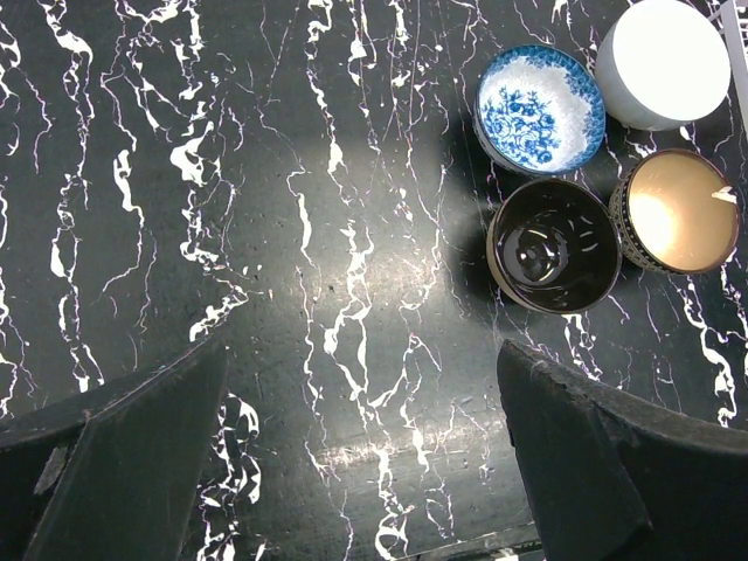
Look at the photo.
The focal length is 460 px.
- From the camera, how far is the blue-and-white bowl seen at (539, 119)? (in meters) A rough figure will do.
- Maybe 0.43 meters.
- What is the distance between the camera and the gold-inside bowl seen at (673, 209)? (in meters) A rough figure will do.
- The gold-inside bowl seen at (673, 209) sits about 0.43 meters away.
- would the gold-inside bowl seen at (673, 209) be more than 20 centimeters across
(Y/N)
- N
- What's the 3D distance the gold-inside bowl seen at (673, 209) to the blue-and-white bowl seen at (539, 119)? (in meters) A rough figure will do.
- It's about 0.15 meters.
